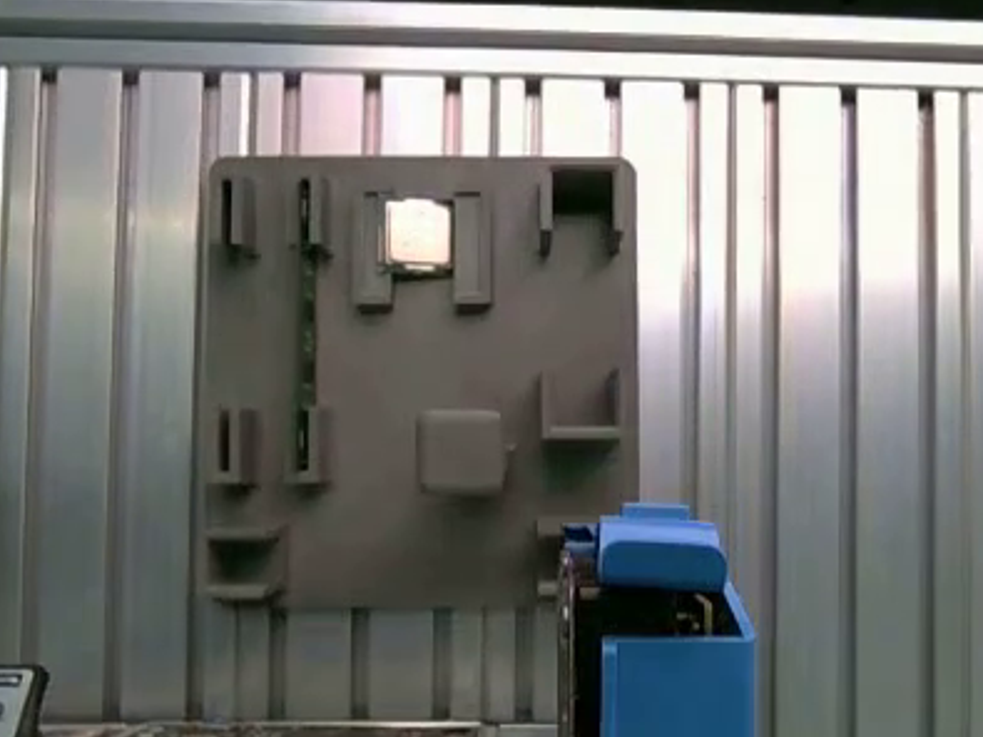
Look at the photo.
| width of the square silver processor chip in scene | 3.2cm. |
